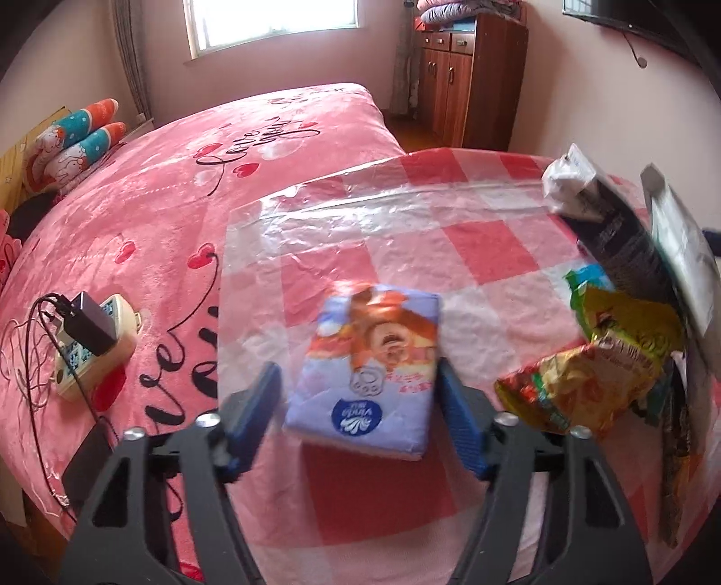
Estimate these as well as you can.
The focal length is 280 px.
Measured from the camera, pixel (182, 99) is 1.610 metres away.
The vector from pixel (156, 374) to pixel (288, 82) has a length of 2.386 metres.
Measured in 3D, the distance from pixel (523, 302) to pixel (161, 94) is 2.899 metres.
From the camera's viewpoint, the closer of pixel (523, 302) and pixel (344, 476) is pixel (344, 476).
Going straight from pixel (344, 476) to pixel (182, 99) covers 2.795 metres.
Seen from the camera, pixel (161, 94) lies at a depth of 1.503 metres.
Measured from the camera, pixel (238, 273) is 0.171 metres away.
